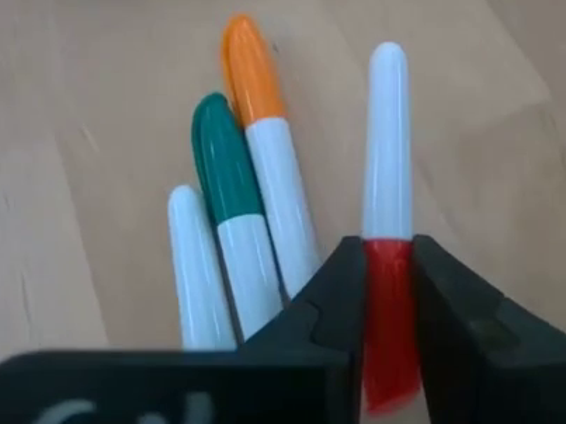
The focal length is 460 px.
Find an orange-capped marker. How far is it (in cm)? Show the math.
Location: (249, 66)
Endpoints: (252, 159), (292, 149)
Size in the image = sqrt((292 - 252)^2 + (159 - 149)^2) = 41 px
Physical size ≈ 1.1 cm
Distance = focal length * physical size / size in the image = 460 * 1.1 / 41 = 12.3 cm
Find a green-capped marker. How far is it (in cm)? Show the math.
Location: (224, 163)
Endpoints: (212, 221), (261, 207)
Size in the image = sqrt((261 - 212)^2 + (221 - 207)^2) = 51 px
Physical size ≈ 1.3 cm
Distance = focal length * physical size / size in the image = 460 * 1.3 / 51 = 11.7 cm
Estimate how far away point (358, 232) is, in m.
0.124
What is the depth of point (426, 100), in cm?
13.7
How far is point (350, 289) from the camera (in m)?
0.078
